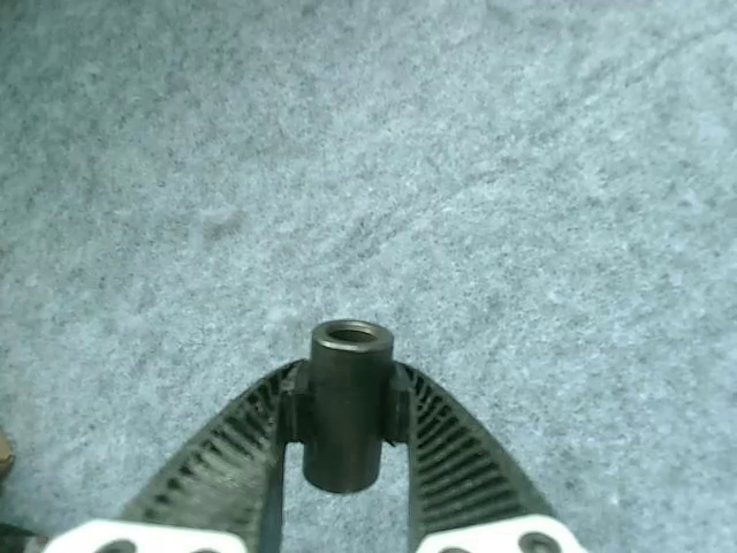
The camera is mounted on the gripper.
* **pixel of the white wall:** Can't see any white wall.
